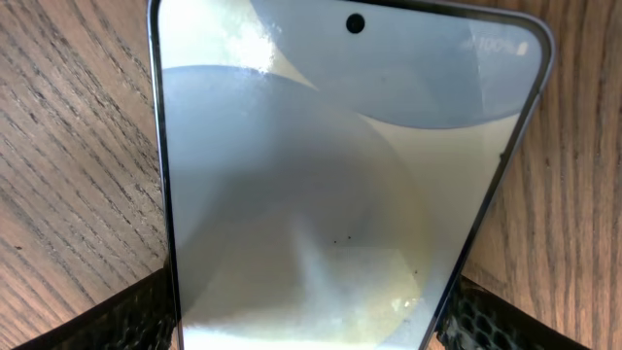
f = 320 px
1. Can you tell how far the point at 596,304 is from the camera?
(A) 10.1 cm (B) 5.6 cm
(A) 10.1 cm
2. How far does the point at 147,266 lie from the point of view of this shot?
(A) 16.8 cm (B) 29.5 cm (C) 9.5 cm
(C) 9.5 cm
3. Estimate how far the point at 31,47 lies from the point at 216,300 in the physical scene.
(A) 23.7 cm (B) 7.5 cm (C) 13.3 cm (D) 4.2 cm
(B) 7.5 cm
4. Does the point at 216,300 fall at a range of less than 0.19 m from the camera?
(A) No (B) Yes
(B) Yes
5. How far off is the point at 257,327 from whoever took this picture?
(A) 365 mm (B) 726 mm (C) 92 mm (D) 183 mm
(C) 92 mm
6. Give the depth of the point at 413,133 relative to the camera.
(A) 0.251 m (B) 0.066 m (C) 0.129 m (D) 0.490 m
(B) 0.066 m
